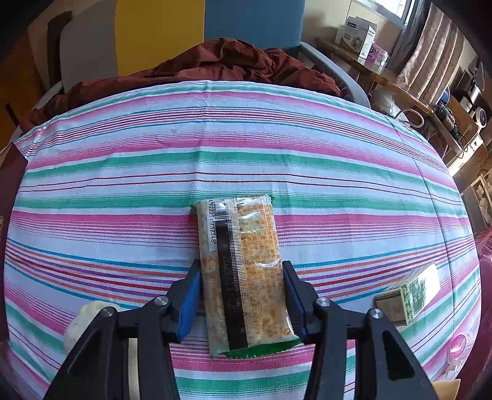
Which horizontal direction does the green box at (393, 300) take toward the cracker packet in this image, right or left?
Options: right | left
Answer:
left
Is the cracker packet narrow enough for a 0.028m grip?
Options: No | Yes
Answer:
No
